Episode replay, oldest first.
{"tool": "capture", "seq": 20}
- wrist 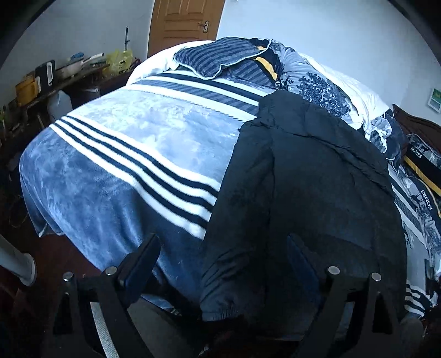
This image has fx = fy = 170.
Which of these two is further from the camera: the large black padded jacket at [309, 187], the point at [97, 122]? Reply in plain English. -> Comparing the point at [97, 122] and the large black padded jacket at [309, 187], the more distant object is the point at [97, 122].
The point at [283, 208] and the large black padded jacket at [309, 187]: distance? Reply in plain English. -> In the real scene, the point at [283, 208] and the large black padded jacket at [309, 187] are separated by 6.7 centimetres, point to point.
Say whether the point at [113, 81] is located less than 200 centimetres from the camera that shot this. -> yes
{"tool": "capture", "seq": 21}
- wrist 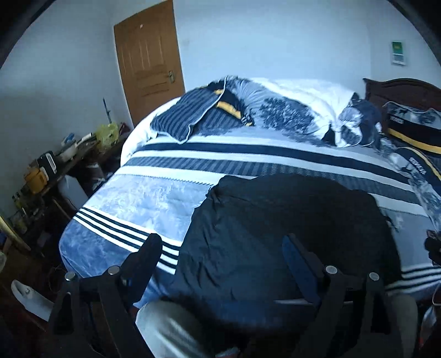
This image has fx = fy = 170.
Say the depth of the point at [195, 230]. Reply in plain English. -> The camera sees the point at [195, 230] at a depth of 34.4 centimetres.
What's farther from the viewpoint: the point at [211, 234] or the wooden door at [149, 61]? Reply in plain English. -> Between the point at [211, 234] and the wooden door at [149, 61], the greater distance from the camera belongs to the wooden door at [149, 61].
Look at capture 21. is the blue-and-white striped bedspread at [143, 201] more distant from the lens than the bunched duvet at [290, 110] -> no
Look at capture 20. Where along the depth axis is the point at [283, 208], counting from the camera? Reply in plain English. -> The z-distance from the camera to the point at [283, 208] is 21.2 centimetres.
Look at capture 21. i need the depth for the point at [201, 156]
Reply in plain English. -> From where the picture was taken, the point at [201, 156] is about 73.5 centimetres away.
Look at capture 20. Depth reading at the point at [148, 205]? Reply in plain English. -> The point at [148, 205] has a depth from the camera of 20.1 centimetres.
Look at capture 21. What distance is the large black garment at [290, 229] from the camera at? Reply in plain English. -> The photo places the large black garment at [290, 229] at a depth of 28.6 centimetres.
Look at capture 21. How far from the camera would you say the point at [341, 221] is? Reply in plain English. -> Measured from the camera, the point at [341, 221] is 27.6 centimetres away.
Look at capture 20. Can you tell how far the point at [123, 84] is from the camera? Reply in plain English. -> In camera coordinates, the point at [123, 84] has a depth of 111.3 centimetres.
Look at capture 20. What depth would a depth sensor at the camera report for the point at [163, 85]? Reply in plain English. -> Measured from the camera, the point at [163, 85] is 51.6 centimetres away.
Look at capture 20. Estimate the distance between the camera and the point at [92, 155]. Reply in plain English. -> The distance between the lens and the point at [92, 155] is 23.6 centimetres.
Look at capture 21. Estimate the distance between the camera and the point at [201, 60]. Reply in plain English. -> From the look of it, the point at [201, 60] is 156.0 centimetres from the camera.
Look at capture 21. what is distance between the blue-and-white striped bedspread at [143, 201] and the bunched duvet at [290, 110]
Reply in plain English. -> From the blue-and-white striped bedspread at [143, 201] to the bunched duvet at [290, 110] it is 86.2 centimetres.
